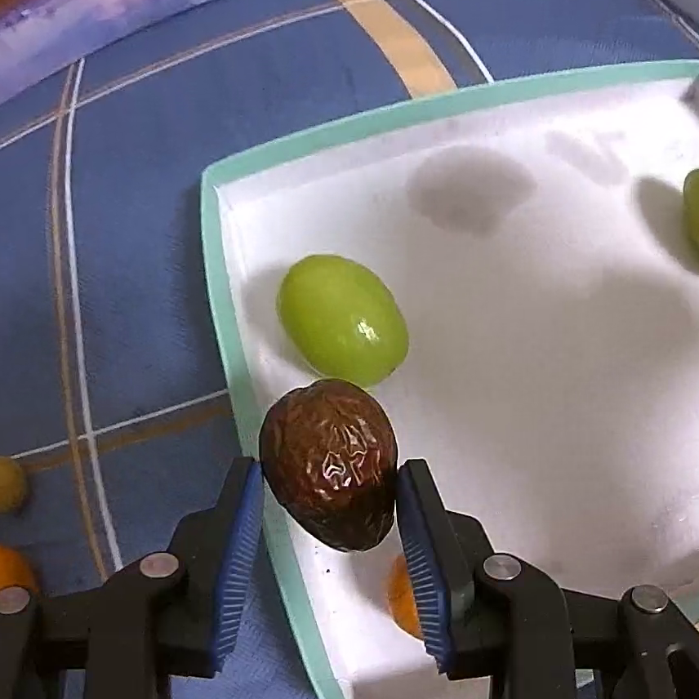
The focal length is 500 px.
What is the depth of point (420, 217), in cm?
21.3
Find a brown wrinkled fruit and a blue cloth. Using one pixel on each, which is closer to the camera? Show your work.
Brown wrinkled fruit: at (326, 436), depth ≈ 11.5 cm
Blue cloth: at (22, 304), depth ≈ 23.4 cm
Compare the depths: 11.5 < 23.4
Answer: brown wrinkled fruit
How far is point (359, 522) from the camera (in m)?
0.117
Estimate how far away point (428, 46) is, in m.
0.247
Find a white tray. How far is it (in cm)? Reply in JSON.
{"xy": [585, 392], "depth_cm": 17.6}
